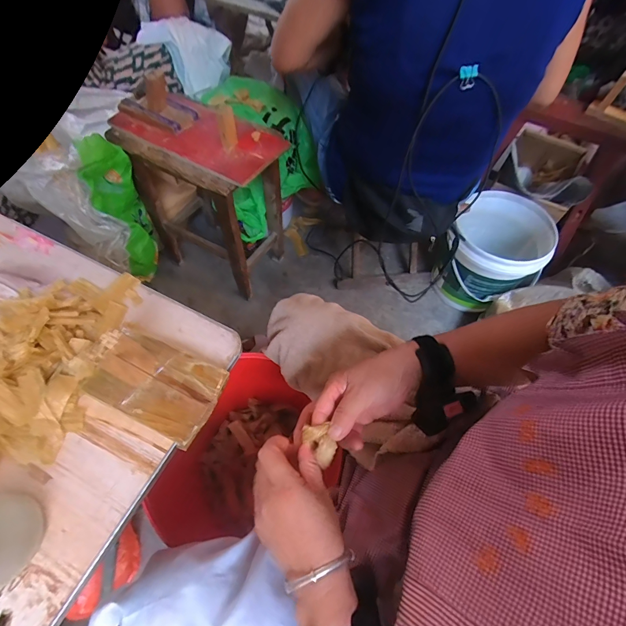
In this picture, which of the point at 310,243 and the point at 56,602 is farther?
the point at 310,243

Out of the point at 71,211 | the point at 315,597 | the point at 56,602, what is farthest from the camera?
the point at 71,211

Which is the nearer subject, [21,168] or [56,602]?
[56,602]

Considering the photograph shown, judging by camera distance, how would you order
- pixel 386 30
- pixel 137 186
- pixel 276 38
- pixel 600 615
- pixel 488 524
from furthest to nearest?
pixel 137 186 > pixel 276 38 > pixel 386 30 > pixel 488 524 > pixel 600 615

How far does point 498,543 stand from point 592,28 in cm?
174.3

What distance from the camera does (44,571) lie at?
312 mm

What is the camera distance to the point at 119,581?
62.6cm

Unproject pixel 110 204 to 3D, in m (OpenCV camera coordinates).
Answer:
(-0.462, -0.248, 0.771)

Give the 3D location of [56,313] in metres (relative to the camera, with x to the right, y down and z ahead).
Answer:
(-0.306, 0.001, 0.404)

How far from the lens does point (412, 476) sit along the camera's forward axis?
37.8 centimetres

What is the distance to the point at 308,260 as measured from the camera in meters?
1.112

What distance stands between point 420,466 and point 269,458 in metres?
0.184

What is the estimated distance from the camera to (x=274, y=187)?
839 mm

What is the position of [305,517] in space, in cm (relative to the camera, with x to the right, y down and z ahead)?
(-0.7, 17.1, 28.3)

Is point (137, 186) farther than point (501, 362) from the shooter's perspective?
Yes

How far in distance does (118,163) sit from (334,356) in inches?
24.48

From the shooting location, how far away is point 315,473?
32.2 centimetres

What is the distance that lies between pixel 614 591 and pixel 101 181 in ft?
3.015

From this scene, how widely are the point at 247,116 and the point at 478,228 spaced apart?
71.7 cm

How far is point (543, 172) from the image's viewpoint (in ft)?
3.780

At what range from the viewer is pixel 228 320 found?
97.5 cm

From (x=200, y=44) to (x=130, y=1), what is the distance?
11.57 inches

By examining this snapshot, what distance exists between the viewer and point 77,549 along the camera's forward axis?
1.055 feet
